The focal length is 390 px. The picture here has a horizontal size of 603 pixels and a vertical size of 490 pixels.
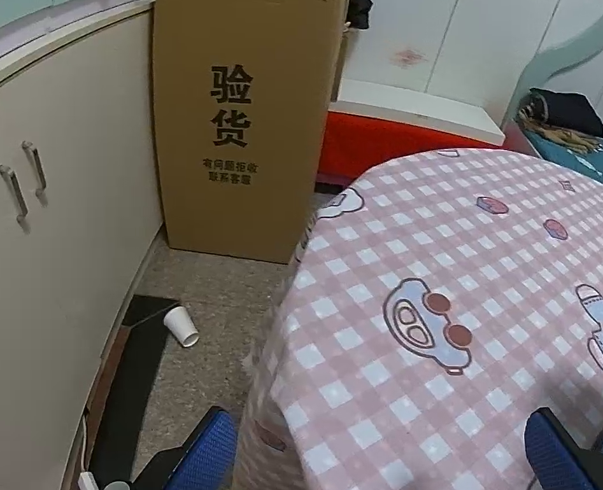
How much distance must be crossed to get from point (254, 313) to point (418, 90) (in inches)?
45.24

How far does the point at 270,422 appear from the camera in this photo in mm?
207

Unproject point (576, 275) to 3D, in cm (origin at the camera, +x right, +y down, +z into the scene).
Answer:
(22.1, 1.8, 26.3)

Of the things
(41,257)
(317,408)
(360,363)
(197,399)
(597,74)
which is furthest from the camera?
(597,74)

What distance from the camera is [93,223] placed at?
801 millimetres

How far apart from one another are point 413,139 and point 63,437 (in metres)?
1.339

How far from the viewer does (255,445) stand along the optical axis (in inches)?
10.08

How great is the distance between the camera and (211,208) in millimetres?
1159

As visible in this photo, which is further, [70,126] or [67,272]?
[67,272]

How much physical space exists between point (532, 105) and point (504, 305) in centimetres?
148.4

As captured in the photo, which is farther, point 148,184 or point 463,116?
point 463,116

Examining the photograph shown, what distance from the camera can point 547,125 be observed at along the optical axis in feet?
4.212

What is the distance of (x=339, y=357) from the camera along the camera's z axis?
194 mm

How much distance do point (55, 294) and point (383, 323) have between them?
0.710 meters

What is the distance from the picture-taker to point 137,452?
30.53 inches

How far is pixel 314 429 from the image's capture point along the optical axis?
0.163 meters

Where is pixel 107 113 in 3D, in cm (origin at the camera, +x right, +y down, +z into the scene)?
(-43.9, -30.1, 76.9)

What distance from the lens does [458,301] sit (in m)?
0.230

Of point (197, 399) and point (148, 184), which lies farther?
point (148, 184)

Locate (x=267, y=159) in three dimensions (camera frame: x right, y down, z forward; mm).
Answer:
(-94, -229, 1037)

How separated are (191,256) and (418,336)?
1142 mm

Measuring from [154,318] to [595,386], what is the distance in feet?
3.553

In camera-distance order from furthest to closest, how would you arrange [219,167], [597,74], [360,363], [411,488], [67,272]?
1. [597,74]
2. [219,167]
3. [67,272]
4. [360,363]
5. [411,488]
